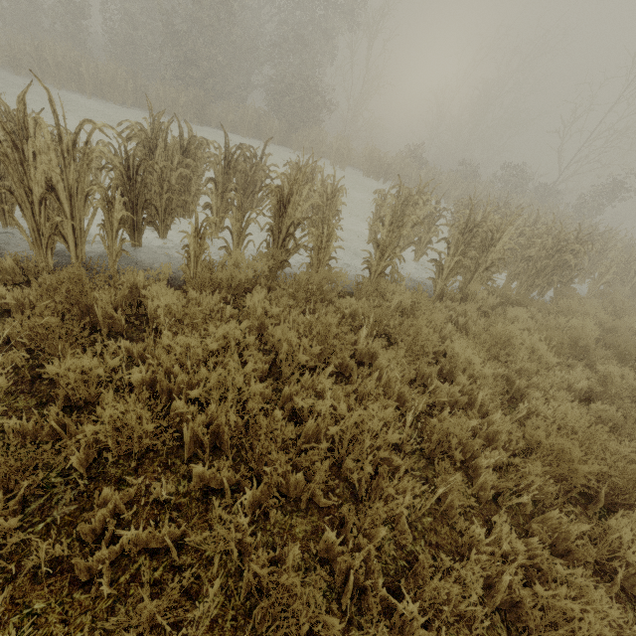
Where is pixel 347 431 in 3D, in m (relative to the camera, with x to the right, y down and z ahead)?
(0.26, 1.00, 2.80)

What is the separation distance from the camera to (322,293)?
202 inches

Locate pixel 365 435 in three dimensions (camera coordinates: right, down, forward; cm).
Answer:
(39, 98, 265)

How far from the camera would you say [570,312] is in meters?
6.88

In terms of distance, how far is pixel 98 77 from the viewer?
55.2ft

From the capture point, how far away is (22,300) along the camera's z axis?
332cm

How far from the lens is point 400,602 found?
2.12m

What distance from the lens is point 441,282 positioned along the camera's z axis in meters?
6.59

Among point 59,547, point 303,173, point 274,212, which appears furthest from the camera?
point 303,173

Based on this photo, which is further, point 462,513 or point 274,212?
point 274,212

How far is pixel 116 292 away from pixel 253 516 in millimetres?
2997

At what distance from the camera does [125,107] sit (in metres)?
17.5

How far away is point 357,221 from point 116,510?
34.6 feet

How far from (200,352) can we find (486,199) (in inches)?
805

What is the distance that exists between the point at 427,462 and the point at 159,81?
78.8 feet

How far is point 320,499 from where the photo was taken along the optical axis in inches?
101

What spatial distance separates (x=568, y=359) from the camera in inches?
226

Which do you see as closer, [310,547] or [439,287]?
[310,547]

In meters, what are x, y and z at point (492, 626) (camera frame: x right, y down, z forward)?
(1.23, 2.18, 2.24)

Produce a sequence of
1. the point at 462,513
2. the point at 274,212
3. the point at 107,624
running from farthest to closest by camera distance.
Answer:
the point at 274,212 > the point at 462,513 > the point at 107,624

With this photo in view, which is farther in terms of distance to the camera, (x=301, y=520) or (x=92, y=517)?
(x=301, y=520)

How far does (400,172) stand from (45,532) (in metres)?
21.0

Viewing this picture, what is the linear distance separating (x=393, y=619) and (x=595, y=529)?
2238 mm
